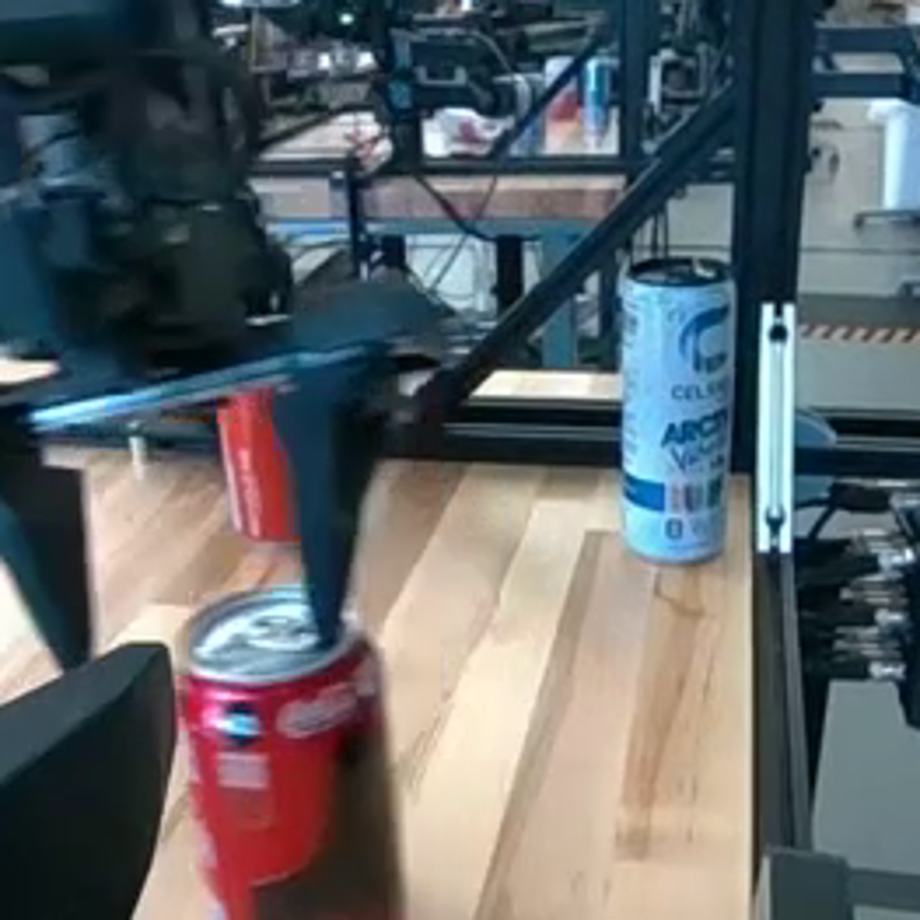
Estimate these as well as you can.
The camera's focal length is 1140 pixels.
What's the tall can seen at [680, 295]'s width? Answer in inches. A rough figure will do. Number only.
2
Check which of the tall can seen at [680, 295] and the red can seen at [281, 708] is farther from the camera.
tall can
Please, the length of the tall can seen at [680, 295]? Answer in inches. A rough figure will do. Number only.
6
